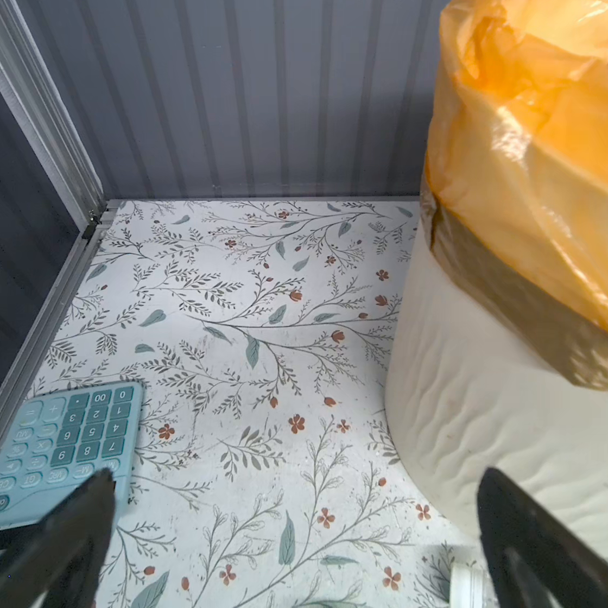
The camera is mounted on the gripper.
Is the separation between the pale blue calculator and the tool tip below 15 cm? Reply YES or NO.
NO
